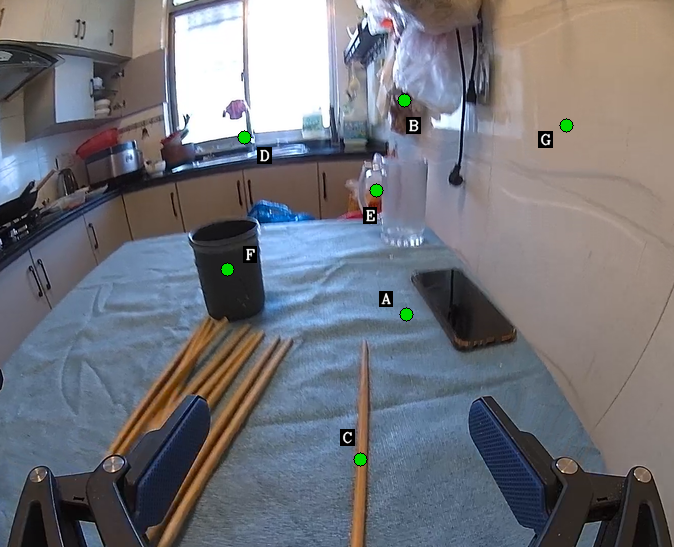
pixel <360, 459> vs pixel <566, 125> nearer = pixel <360, 459>
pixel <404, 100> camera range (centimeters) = 96
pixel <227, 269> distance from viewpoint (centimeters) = 32
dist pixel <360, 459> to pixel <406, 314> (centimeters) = 20
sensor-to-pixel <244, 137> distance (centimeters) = 178
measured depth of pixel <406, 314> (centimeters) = 36
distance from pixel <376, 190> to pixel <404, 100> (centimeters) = 62
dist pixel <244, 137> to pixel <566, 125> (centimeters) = 182
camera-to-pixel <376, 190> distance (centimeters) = 57
